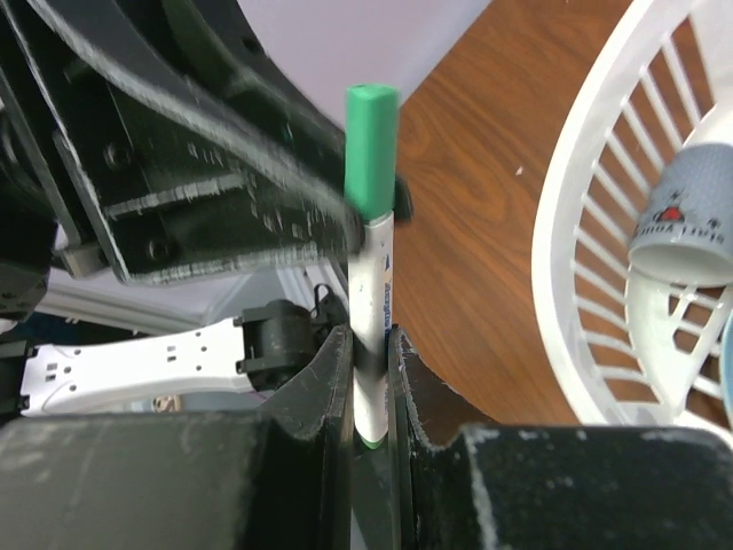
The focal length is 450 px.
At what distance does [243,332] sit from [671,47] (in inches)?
15.63

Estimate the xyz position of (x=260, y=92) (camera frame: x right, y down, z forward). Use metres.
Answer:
(-0.034, -0.055, 0.131)

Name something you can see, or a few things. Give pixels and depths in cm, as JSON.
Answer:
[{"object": "grey cup", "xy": [682, 218], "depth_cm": 29.2}, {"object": "green cap", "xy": [371, 149], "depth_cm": 10.2}]

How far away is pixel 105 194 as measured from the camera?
13.0 centimetres

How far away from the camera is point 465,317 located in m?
0.464

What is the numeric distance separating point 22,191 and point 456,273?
38.1cm

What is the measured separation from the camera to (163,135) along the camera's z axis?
126mm

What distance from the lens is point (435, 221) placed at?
52.3 centimetres

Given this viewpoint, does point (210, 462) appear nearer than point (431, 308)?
Yes

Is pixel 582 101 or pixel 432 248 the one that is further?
pixel 432 248

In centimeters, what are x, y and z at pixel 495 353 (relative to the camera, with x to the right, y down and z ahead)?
(11.5, 6.9, 43.2)

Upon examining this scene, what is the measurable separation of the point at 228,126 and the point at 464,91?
1.643ft

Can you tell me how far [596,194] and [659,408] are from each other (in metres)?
0.158

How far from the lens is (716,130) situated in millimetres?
343

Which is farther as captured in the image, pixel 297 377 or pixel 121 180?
pixel 121 180

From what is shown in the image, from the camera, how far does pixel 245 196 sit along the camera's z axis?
0.120 metres

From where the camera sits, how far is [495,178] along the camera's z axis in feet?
1.597

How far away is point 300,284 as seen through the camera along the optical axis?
0.650 metres
